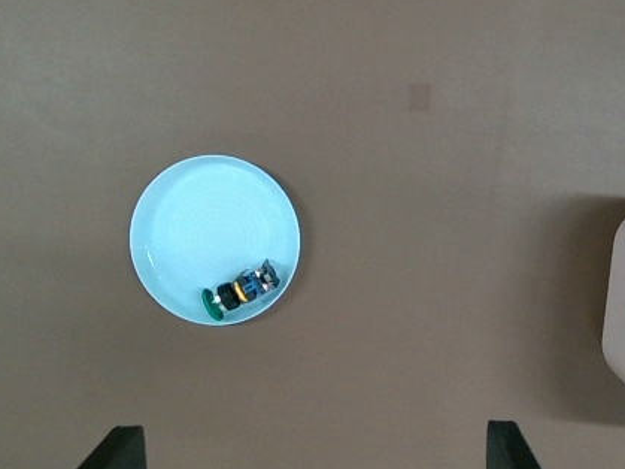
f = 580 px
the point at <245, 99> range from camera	0.631 meters.
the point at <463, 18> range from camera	0.602 meters.
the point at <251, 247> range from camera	0.646 meters.
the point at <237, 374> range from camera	0.665 meters.
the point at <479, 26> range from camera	0.601 meters.
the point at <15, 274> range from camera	0.674 meters.
